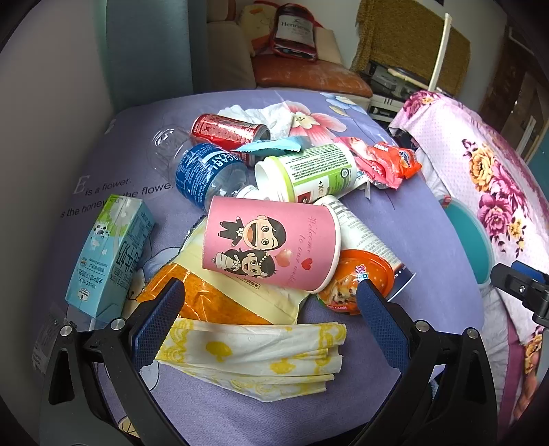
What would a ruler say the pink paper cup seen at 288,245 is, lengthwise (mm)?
85 mm
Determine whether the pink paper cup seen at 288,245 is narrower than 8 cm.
yes
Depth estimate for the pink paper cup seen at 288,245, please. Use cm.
12.8 cm
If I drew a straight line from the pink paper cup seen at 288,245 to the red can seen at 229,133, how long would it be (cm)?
16.7 cm
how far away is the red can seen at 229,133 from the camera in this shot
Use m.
0.230 m
